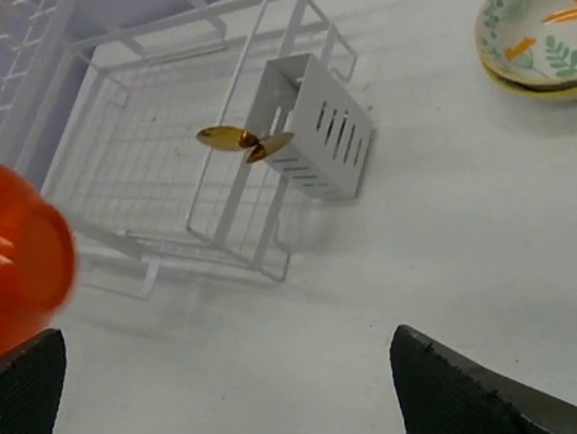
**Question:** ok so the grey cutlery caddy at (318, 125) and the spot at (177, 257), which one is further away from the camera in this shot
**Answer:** The spot at (177, 257).

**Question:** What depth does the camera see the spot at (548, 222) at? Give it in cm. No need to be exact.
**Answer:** 44 cm.

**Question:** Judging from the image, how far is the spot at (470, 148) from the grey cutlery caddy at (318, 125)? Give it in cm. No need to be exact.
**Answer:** 13 cm.

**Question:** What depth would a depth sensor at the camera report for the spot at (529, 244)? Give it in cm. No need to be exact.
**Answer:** 44 cm.

